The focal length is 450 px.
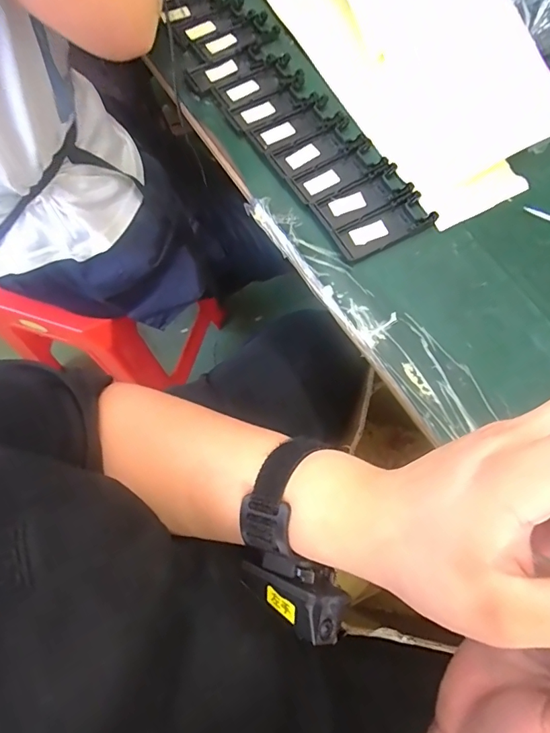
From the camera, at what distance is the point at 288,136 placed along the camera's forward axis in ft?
1.596

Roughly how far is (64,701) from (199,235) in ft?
1.800

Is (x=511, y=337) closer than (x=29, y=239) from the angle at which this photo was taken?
Yes

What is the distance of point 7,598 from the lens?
0.198m

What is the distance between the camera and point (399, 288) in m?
0.429

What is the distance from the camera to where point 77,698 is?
198 millimetres

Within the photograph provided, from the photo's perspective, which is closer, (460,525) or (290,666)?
(460,525)

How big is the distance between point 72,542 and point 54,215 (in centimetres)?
44.0

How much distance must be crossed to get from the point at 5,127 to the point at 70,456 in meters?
0.381

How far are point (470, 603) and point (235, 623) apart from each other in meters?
0.204

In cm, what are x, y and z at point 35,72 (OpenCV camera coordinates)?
(-21.4, -26.2, 40.2)

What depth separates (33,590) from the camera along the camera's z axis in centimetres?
20.9

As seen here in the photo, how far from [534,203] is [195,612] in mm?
482

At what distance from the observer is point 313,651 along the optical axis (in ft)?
1.213

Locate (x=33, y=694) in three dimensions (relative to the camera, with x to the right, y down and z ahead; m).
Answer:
(-0.099, 0.135, 0.186)

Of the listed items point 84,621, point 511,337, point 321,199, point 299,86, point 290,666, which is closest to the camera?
point 84,621

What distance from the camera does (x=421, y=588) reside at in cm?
20.1

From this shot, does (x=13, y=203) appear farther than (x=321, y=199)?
Yes

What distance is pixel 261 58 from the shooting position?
527 millimetres

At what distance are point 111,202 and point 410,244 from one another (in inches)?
14.67

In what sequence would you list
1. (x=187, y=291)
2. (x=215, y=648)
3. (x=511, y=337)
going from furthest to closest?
1. (x=187, y=291)
2. (x=511, y=337)
3. (x=215, y=648)

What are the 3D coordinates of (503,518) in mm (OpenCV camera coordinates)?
(90, 60, 178)

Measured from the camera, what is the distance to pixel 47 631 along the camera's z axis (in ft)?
0.668
